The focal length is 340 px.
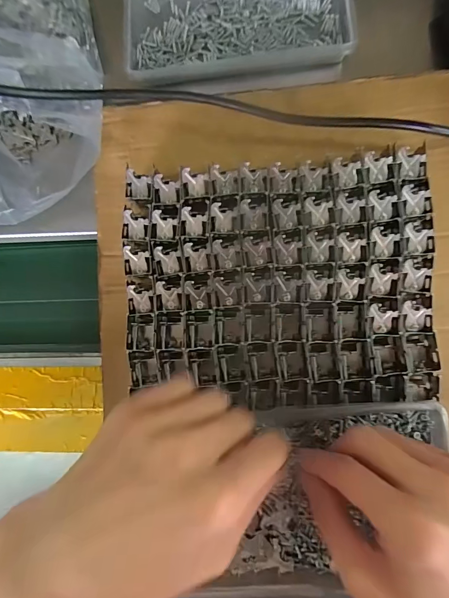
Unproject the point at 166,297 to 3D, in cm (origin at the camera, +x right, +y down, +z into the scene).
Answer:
(-4.7, -0.1, 26.9)

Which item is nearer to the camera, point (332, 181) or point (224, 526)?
point (224, 526)

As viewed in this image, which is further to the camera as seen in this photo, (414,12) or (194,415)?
(414,12)

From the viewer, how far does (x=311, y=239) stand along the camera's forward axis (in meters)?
0.26

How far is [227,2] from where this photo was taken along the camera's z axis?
32.6 centimetres

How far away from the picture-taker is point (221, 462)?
145mm

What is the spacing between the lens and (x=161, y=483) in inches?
5.27

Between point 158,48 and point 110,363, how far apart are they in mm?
305

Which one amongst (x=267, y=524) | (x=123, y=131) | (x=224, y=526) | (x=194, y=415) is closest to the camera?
(x=224, y=526)

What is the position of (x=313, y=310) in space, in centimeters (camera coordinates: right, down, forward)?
(7.1, 0.9, 26.7)

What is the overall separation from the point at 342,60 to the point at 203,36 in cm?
13.4

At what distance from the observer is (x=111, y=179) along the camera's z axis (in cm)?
30.7

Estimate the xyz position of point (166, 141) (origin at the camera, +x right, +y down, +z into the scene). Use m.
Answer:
(-0.053, -0.144, 0.306)

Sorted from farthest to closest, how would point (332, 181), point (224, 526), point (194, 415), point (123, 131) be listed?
point (123, 131)
point (332, 181)
point (194, 415)
point (224, 526)

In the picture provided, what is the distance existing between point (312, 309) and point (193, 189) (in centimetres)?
13.7

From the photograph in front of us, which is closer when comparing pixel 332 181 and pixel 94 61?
pixel 332 181

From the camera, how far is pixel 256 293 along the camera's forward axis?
0.866ft

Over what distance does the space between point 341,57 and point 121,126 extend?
0.694 feet

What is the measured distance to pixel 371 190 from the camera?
0.25 meters

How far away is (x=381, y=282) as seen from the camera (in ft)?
0.82

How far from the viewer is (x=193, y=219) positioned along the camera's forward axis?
26.8cm
